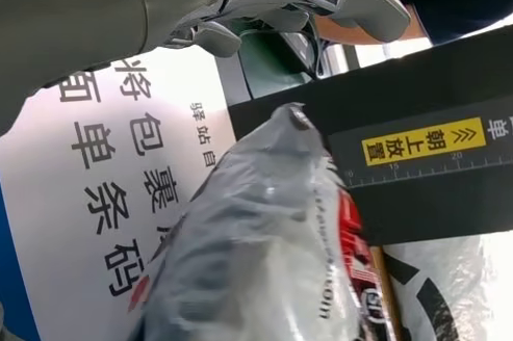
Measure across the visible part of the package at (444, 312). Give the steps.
True size ≈ 8.1 cm
Opposite edges: (401, 318), (488, 308)
Apparent size = sqrt((488 - 401)^2 + (318 - 308)^2) = 88 px
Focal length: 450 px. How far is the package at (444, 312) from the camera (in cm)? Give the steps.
Distance from the camera = focal length * true size / apparent size = 450 * 8.1 / 88 = 41.4 cm
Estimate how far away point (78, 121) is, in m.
0.25
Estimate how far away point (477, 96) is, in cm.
30.7
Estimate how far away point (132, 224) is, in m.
0.27
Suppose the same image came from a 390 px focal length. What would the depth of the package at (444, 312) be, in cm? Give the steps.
Distance from the camera = focal length * true size / apparent size = 390 * 8.1 / 88 = 35.9 cm
